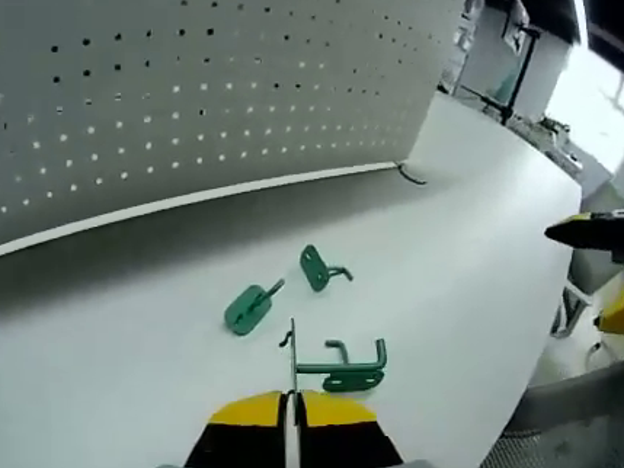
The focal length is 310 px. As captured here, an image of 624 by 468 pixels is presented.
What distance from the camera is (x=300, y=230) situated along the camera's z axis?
0.325 m

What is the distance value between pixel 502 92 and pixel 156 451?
2292 millimetres

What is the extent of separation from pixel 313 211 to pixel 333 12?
0.226m

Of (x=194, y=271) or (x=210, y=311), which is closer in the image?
(x=210, y=311)

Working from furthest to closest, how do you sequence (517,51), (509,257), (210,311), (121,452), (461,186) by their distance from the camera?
1. (517,51)
2. (461,186)
3. (509,257)
4. (210,311)
5. (121,452)

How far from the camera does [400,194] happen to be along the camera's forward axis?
444mm

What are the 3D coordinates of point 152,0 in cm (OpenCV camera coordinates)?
(-11.5, -18.1, 16.0)

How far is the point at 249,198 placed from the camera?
1.137 ft

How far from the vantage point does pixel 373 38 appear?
30.6 centimetres

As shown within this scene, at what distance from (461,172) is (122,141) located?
619 mm

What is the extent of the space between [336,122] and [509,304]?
0.315 metres

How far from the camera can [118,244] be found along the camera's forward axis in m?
0.247

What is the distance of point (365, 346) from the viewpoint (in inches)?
9.31

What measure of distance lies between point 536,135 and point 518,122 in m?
0.246

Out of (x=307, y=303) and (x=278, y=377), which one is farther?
(x=307, y=303)

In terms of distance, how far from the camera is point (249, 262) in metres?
0.274

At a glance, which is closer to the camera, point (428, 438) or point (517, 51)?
point (428, 438)

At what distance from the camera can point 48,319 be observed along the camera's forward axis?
171 mm

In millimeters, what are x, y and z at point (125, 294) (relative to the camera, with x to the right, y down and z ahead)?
(-150, 48, 213)

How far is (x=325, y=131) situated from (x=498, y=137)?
114.6 centimetres

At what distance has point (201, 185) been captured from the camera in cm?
31.1

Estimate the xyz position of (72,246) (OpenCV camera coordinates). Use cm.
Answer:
(-22.8, 0.9, 22.9)

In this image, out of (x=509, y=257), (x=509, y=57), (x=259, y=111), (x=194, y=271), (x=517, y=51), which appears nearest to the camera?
(x=194, y=271)
